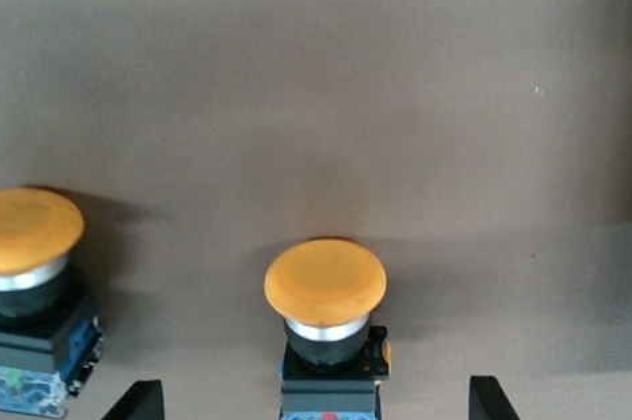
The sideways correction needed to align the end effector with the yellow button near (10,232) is 9.3 cm left.
